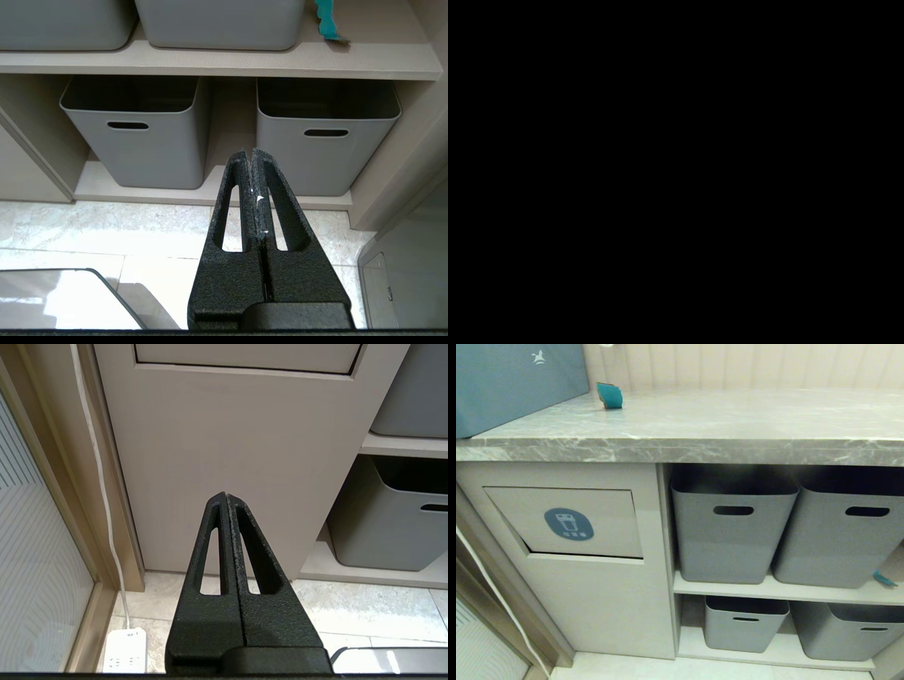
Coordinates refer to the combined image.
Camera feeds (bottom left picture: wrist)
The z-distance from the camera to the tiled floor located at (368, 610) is 0.83 m.
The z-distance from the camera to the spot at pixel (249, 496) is 0.62 m.
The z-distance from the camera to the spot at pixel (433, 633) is 0.80 m.
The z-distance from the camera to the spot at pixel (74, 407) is 0.42 m.
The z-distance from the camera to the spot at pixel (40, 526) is 0.45 m.
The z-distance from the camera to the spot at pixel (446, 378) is 0.47 m.
